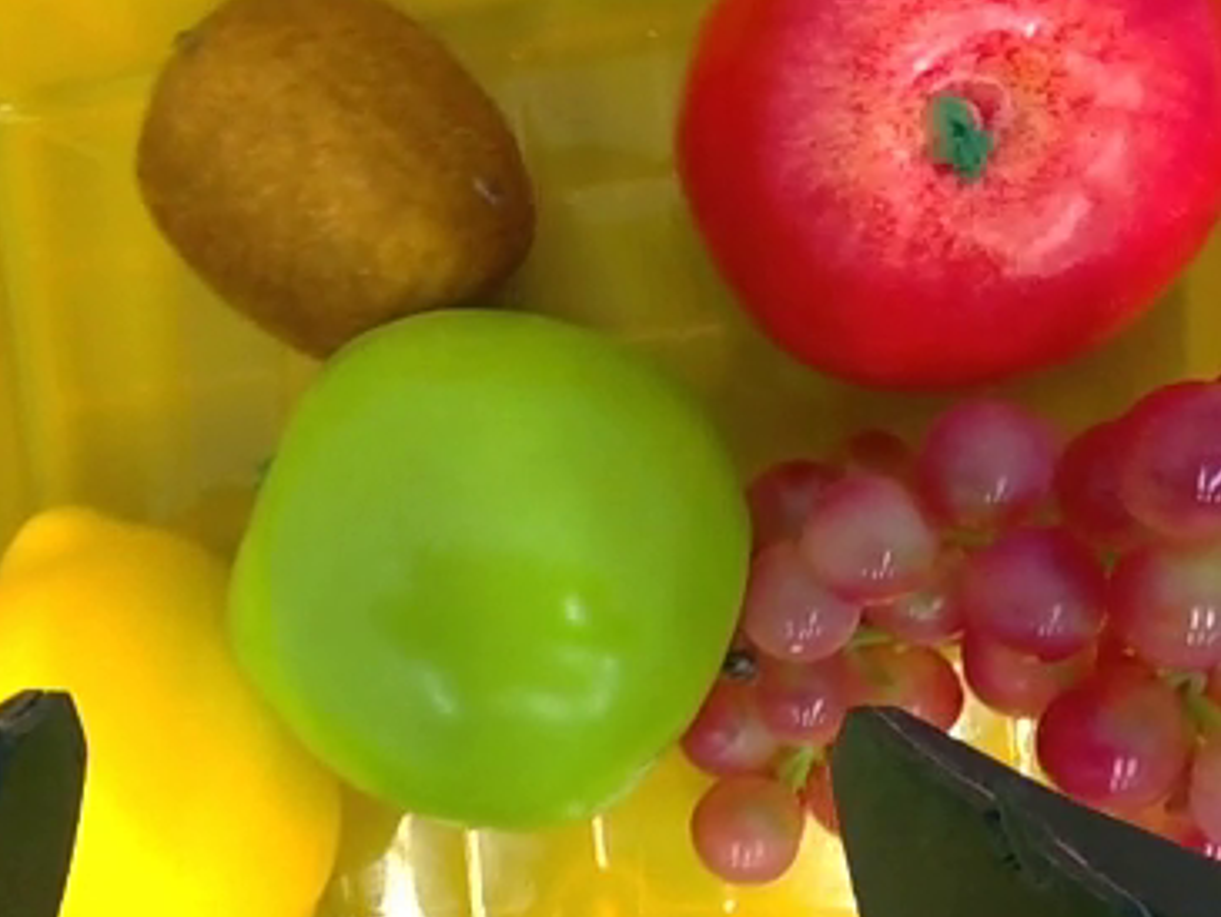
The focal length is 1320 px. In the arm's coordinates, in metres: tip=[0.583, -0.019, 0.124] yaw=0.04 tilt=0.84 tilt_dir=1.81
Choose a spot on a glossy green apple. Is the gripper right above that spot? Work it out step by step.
Glossy green apple: at (490, 577)
Spot straight below the gripper: (509, 682)
Offset right in the picture ~ -0.002 m
Offset up in the picture ~ 0.014 m
Picture right, in the arm's axes = (cos(yaw), sin(yaw)) = (cos(0.04), sin(0.04)) = (0.999, 0.040)
Picture up, in the arm's axes = (-sin(yaw), cos(yaw)) = (-0.040, 0.999)
Move = offset right * picture right + offset up * picture up = -0.002 * (0.999, 0.040) + 0.014 * (-0.040, 0.999) = (-0.003, 0.014) m
Target = tip + move = (0.583, -0.019) + (-0.003, 0.014) = (0.580, -0.005) m
Distance to move = sqrt((-0.003)**2 + 0.014**2) = 0.014 m
Lined up (within 0.02 m)? 0.014 < 0.02, so yes
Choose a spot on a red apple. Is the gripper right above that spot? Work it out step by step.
Red apple: at (965, 115)
Spot straight below the gripper: (509, 682)
Offset right in the picture ~ 0.057 m
Offset up in the picture ~ 0.072 m
Picture right, in the arm's axes = (cos(yaw), sin(yaw)) = (cos(0.04), sin(0.04)) = (0.999, 0.040)
Picture up, in the arm's axes = (-sin(yaw), cos(yaw)) = (-0.040, 0.999)
Move = offset right * picture right + offset up * picture up = 0.057 * (0.999, 0.040) + 0.072 * (-0.040, 0.999) = (0.054, 0.074) m
Target = tip + move = (0.583, -0.019) + (0.054, 0.074) = (0.637, 0.055) m
Distance to move = sqrt(0.054**2 + 0.074**2) = 0.092 m
Lined up (within 0.02 m)? 0.092 >= 0.02, so no
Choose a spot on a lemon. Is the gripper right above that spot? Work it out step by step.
Lemon: at (205, 838)
Spot straight below the gripper: (509, 682)
Offset right in the picture ~ -0.055 m
Offset up in the picture ~ -0.031 m
Picture right, in the arm's axes = (cos(yaw), sin(yaw)) = (cos(0.04), sin(0.04)) = (0.999, 0.040)
Picture up, in the arm's axes = (-sin(yaw), cos(yaw)) = (-0.040, 0.999)
Move = offset right * picture right + offset up * picture up = -0.055 * (0.999, 0.040) + (-0.031) * (-0.040, 0.999) = (-0.054, -0.033) m
Target = tip + move = (0.583, -0.019) + (-0.054, -0.033) = (0.529, -0.052) m
Distance to move = sqrt((-0.054)**2 + (-0.033)**2) = 0.063 m
Lined up (within 0.02 m)? 0.063 >= 0.02, so no
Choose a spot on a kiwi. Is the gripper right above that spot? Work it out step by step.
Kiwi: at (332, 175)
Spot straight below the gripper: (509, 682)
Offset right in the picture ~ -0.032 m
Offset up in the picture ~ 0.074 m
Picture right, in the arm's axes = (cos(yaw), sin(yaw)) = (cos(0.04), sin(0.04)) = (0.999, 0.040)
Picture up, in the arm's axes = (-sin(yaw), cos(yaw)) = (-0.040, 0.999)
Move = offset right * picture right + offset up * picture up = -0.032 * (0.999, 0.040) + 0.074 * (-0.040, 0.999) = (-0.035, 0.073) m
Target = tip + move = (0.583, -0.019) + (-0.035, 0.073) = (0.548, 0.054) m
Distance to move = sqrt((-0.035)**2 + 0.073**2) = 0.081 m
Lined up (within 0.02 m)? 0.081 >= 0.02, so no
